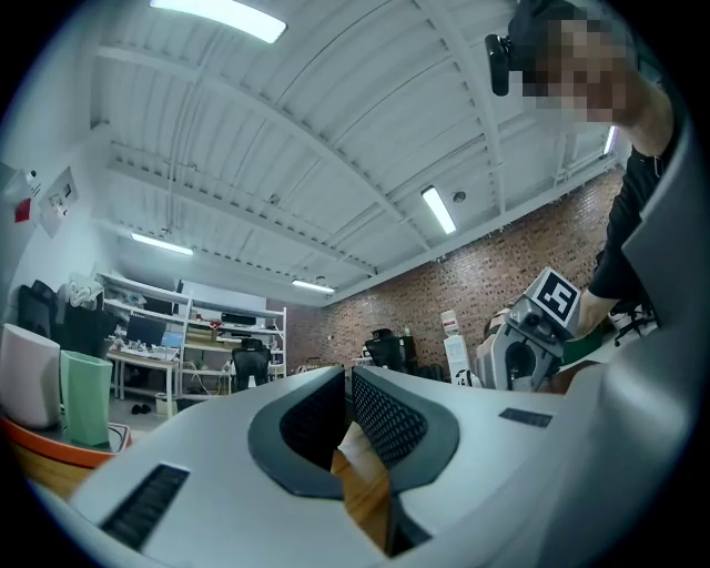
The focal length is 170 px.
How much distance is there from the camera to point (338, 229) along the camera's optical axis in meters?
2.639

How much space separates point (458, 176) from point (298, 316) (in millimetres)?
5240

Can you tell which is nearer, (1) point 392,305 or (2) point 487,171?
(2) point 487,171

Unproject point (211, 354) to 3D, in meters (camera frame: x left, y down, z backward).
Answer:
(2.748, 1.356, -2.510)

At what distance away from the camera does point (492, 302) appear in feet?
8.055

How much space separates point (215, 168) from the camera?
4.556 feet

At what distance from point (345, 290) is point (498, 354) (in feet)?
14.028

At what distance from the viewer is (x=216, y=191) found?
1649 millimetres

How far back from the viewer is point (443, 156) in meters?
1.594

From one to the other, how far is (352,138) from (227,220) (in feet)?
6.785

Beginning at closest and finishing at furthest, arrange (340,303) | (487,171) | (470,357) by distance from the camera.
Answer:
(487,171) → (470,357) → (340,303)

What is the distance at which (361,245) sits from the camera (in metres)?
3.099

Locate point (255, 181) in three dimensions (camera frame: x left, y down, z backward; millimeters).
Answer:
(1190, -1250, -1671)

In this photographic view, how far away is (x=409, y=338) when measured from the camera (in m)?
3.116

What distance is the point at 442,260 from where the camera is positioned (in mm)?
3180

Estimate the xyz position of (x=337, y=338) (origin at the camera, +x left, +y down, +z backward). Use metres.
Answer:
(0.412, 1.396, -4.136)

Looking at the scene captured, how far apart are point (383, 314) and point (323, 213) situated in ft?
7.986

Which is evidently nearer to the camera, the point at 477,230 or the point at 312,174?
the point at 312,174

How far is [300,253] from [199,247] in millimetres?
1985

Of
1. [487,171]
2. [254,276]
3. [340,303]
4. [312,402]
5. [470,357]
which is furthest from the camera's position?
[340,303]

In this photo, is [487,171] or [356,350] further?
[356,350]

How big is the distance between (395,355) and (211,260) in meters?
3.724

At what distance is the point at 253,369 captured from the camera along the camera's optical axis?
7.316 feet
